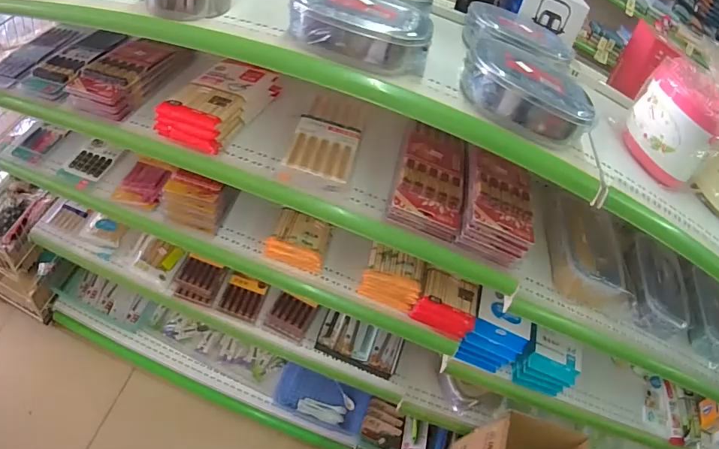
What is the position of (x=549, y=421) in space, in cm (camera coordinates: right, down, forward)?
(61.5, 57.4, 124.6)

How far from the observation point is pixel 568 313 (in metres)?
0.80

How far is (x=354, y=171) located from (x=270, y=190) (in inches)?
6.05

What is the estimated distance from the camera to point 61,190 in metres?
0.93

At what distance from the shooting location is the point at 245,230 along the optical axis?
950 millimetres

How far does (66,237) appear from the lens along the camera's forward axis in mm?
1171

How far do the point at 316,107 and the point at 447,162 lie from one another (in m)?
0.28

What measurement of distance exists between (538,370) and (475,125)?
24.78 inches

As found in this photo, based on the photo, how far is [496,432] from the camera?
100.8 cm

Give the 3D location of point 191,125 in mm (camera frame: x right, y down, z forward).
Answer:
(-266, -165, 701)

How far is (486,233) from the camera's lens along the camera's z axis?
0.70 metres

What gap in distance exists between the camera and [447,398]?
3.941ft

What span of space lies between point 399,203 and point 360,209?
0.07 m

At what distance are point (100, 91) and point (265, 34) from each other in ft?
1.17

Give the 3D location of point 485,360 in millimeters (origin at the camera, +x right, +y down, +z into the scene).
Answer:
(289, 291, 969)

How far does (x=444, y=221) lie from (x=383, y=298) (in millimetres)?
264

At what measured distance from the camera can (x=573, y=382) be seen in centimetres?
97.0

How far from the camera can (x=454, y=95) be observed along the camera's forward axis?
0.59 m
